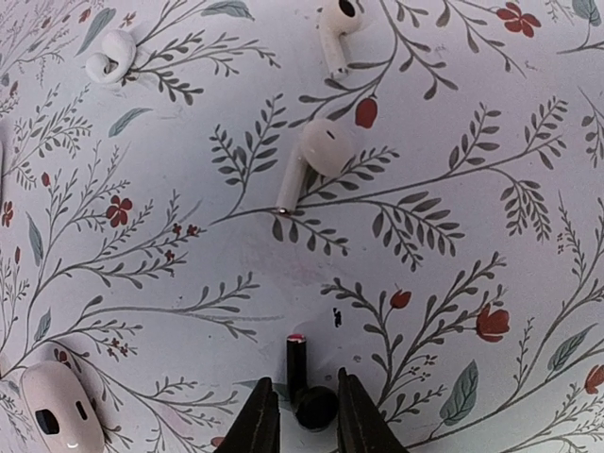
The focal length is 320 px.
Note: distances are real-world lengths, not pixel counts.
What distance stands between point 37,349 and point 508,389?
8.59 inches

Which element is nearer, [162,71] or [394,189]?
[394,189]

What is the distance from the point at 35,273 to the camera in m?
0.13

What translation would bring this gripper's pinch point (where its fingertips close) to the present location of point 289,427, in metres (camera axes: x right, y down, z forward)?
(-0.006, 0.018, 0.004)

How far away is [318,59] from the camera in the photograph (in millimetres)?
105

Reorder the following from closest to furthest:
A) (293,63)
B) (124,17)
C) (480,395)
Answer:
1. (480,395)
2. (293,63)
3. (124,17)

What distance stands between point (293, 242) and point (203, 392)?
66 millimetres

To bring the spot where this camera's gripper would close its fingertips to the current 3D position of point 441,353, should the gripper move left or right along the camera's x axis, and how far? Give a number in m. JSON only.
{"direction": "right", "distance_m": 0.042}

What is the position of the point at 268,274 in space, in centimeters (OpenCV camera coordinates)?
(-1.1, 1.6, 10.2)

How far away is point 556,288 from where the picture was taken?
8.3cm

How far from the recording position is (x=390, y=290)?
95 millimetres

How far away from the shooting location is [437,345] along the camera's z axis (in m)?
0.09

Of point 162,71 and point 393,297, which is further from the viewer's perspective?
point 162,71

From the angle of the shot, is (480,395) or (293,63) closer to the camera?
(480,395)

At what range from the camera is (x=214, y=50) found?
0.11 meters

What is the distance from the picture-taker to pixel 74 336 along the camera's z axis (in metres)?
0.12

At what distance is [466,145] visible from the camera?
93 millimetres

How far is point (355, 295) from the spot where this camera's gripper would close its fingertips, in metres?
0.03

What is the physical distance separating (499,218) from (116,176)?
0.473ft

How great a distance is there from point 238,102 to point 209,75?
20 mm

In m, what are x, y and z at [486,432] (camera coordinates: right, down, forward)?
(0.064, 0.072, 0.083)

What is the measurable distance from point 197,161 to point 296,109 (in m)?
0.04

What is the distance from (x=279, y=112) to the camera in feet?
0.35

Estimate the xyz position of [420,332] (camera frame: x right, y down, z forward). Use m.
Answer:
(0.036, 0.033, 0.092)

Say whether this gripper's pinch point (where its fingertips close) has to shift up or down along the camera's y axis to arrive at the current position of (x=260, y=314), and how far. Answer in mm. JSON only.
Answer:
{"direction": "up", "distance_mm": 23}

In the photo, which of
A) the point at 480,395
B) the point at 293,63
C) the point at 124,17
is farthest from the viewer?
the point at 124,17

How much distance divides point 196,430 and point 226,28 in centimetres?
16.2
